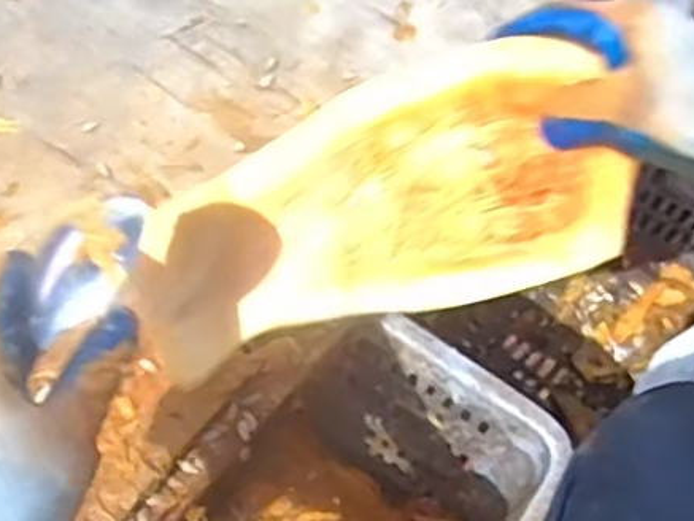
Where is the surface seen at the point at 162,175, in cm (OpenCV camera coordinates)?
(-13.7, -6.3, 66.1)

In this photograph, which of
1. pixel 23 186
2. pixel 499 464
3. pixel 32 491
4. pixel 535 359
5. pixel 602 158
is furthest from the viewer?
pixel 535 359

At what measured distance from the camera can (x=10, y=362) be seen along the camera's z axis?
35.8 centimetres

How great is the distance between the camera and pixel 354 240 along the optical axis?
0.477 meters

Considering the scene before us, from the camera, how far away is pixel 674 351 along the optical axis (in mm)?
650

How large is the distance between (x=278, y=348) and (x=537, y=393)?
431mm

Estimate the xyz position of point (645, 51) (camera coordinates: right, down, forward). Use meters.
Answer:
(0.133, -0.093, 0.394)

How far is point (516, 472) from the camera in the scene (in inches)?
27.30

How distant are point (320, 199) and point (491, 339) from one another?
537 millimetres

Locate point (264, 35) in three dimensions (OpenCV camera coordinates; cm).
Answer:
(-7.0, -19.1, 75.1)

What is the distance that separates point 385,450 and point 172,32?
0.419 m

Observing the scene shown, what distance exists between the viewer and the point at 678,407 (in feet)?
1.493

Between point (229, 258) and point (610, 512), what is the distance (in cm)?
24.4

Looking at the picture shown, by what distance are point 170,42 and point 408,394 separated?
34.9 centimetres

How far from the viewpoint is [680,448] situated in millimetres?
440

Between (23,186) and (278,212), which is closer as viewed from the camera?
(278,212)

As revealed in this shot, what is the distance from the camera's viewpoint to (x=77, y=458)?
360 millimetres

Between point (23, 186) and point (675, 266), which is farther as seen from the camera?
point (675, 266)

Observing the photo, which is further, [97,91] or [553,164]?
[97,91]

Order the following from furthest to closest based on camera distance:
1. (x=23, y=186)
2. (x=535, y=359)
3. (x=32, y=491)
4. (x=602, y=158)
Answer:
(x=535, y=359) → (x=23, y=186) → (x=602, y=158) → (x=32, y=491)

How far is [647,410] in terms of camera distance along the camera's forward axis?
0.469m

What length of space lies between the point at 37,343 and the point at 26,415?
3.6 cm

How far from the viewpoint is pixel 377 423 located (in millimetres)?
802
